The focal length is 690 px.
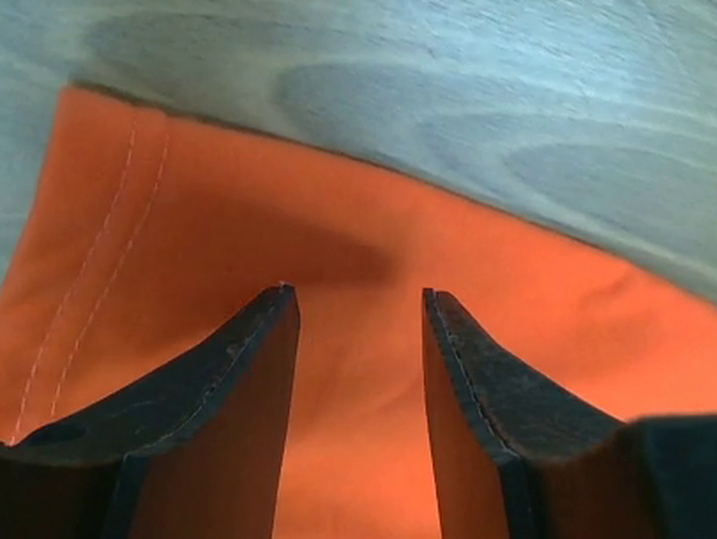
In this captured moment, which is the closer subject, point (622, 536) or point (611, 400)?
point (622, 536)

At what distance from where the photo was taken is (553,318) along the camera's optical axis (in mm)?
176

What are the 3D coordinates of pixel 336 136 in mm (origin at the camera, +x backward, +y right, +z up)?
(-146, -5, 28)

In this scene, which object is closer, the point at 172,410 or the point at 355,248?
the point at 172,410

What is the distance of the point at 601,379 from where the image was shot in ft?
0.617

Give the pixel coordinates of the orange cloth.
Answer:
[184,237]

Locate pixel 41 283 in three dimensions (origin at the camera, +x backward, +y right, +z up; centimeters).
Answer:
(-13.9, -6.3, -0.3)

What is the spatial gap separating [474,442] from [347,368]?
0.309ft

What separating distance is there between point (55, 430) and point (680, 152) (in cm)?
15.6

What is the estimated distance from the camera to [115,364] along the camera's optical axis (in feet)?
0.489

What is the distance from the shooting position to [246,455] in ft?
0.347

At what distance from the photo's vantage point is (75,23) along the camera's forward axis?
124 millimetres

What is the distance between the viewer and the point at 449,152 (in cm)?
15.4

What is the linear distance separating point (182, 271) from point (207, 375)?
54mm

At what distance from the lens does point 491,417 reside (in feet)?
0.261

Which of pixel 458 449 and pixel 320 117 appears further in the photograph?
pixel 320 117

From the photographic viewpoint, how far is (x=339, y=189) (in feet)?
0.483

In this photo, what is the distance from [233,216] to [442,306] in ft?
0.156
